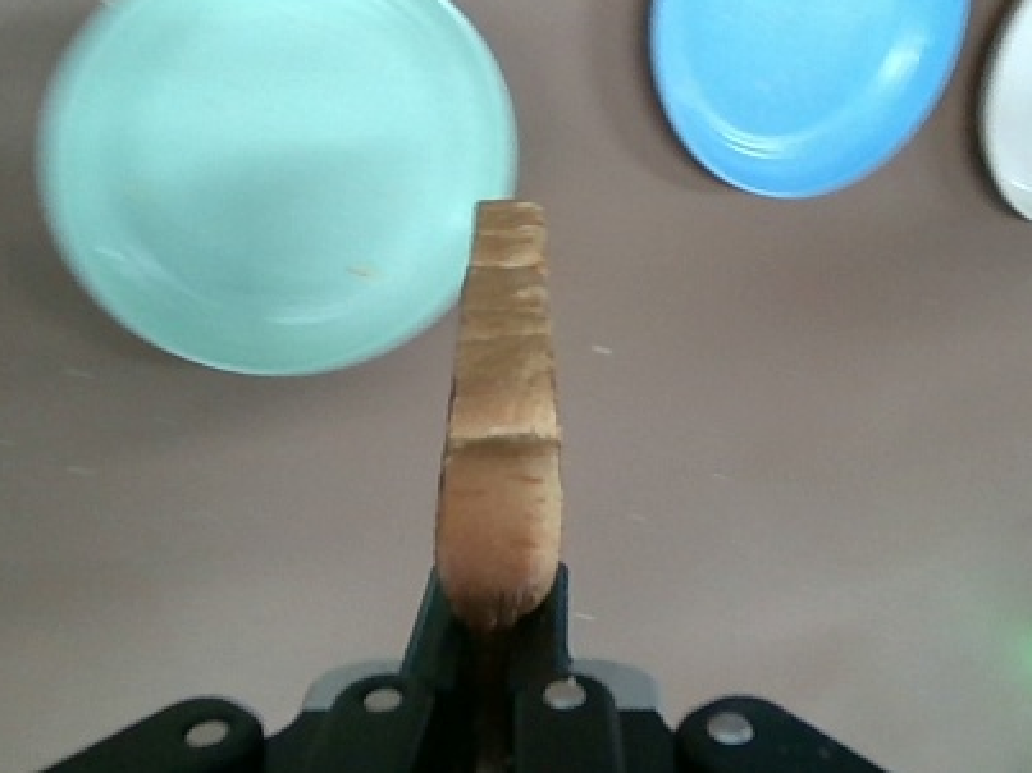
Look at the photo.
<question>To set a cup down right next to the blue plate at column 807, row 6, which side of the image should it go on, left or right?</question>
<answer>right</answer>
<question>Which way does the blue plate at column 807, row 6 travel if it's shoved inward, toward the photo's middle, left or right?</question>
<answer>left</answer>
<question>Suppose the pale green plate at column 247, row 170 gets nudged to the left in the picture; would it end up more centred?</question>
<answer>no</answer>
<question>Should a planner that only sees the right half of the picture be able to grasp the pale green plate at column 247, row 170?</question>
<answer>no</answer>
